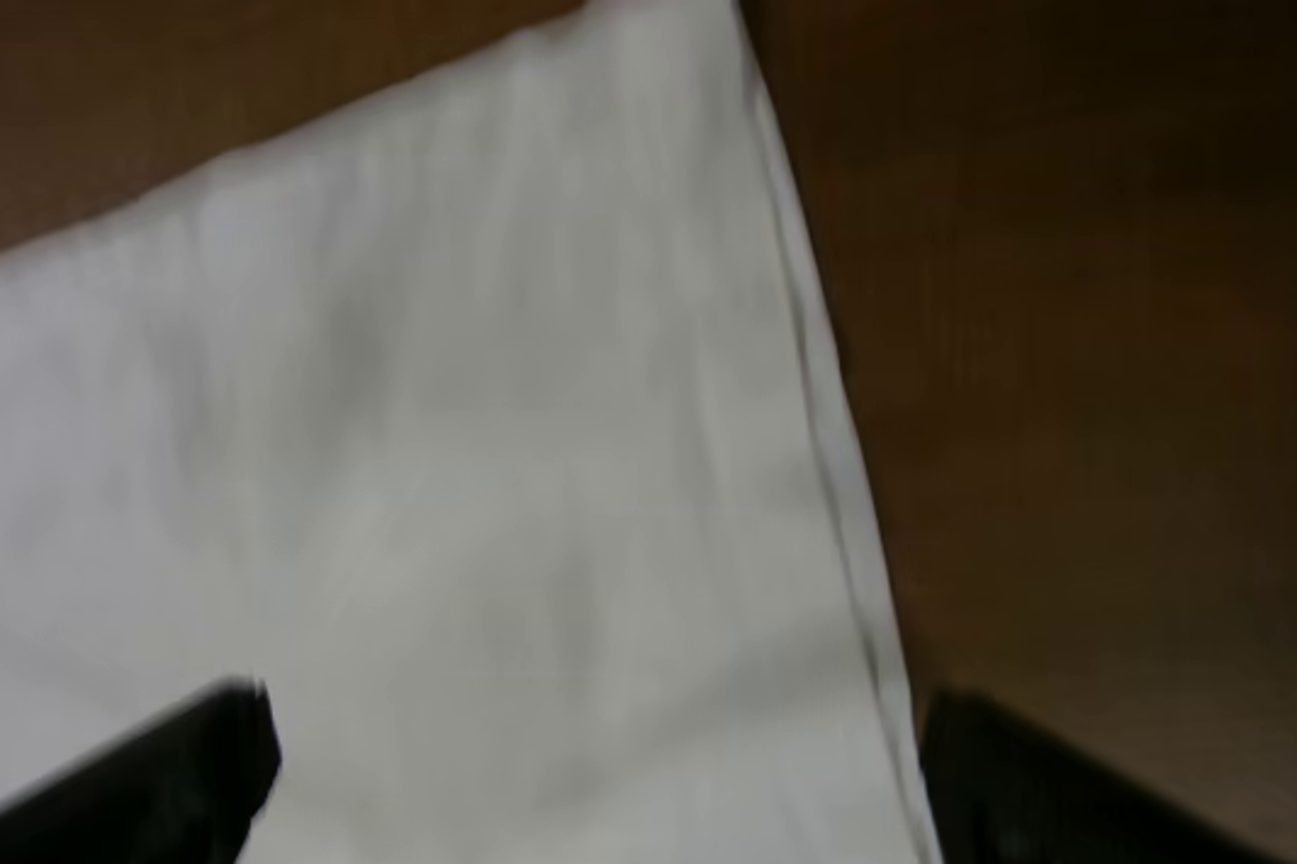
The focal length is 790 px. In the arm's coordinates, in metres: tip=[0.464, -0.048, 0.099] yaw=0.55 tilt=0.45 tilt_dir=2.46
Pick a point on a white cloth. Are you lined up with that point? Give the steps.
White cloth: pixel (358, 434)
Where the gripper would land: (668, 569)
Error right in the picture ≈ -0.087 m
Error up in the picture ≈ 0.034 m
Picture right, in the arm's axes = (cos(yaw), sin(yaw)) = (cos(0.55), sin(0.55)) = (0.853, 0.523)
Picture up, in the arm's axes = (-sin(yaw), cos(yaw)) = (-0.523, 0.853)
Move = error right · picture right + error up · picture up = -0.087 · (0.853, 0.523) + 0.034 · (-0.523, 0.853) = (-0.092, -0.016) m
Target = tip + move = (0.464, -0.048) + (-0.092, -0.016) = (0.372, -0.064) m
Length of the move = √((-0.092)² + (-0.016)²) = 0.093 m
Lined up (within 0.02 m)? 0.093 ≥ 0.02, so no
